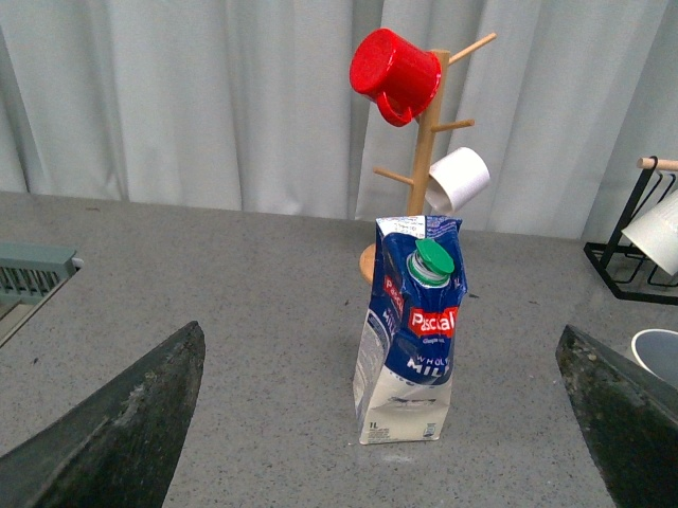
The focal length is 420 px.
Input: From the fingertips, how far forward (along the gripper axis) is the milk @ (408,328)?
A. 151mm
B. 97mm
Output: A
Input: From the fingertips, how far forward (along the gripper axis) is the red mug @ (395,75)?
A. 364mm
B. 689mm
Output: A
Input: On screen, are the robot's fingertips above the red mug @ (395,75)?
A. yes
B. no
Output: B
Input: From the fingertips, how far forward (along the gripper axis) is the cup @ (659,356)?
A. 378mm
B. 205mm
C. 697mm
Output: B
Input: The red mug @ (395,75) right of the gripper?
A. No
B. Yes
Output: B
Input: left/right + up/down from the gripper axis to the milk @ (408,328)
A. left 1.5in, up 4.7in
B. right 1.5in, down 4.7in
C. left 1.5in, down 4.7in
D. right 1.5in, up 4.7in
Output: B
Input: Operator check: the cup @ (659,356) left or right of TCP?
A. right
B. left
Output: A
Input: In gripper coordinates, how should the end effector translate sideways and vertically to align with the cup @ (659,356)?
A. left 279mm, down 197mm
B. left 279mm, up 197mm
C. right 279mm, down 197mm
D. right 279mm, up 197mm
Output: C
